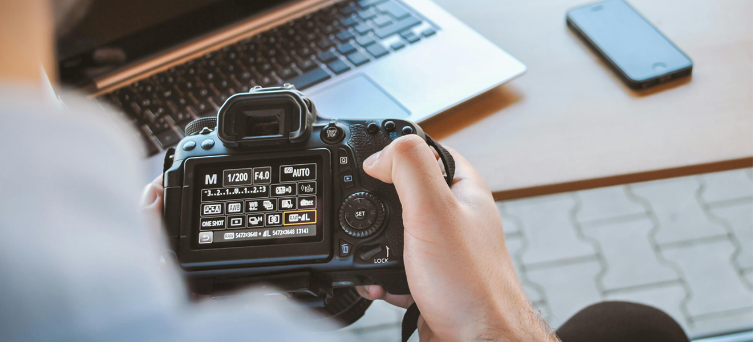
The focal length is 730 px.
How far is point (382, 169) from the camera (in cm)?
38.2
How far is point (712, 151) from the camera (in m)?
0.43
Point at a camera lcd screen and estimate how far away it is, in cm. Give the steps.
Location: (258, 202)
Edges: (193, 211), (322, 193)
Size in the image = √((322 − 193)² + (211 − 193)²) = 130 px
True size ≈ 6.9 cm
Depth = focal length × true size / size in the image = 730 × 6.9 / 130 = 38.7 cm
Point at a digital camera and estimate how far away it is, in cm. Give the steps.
Location: (285, 202)
Edges: (166, 174), (400, 226)
Size in the image = √((400 − 166)² + (226 − 174)²) = 240 px
True size ≈ 12.8 cm
Depth = focal length × true size / size in the image = 730 × 12.8 / 240 = 38.9 cm
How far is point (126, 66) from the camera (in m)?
0.52
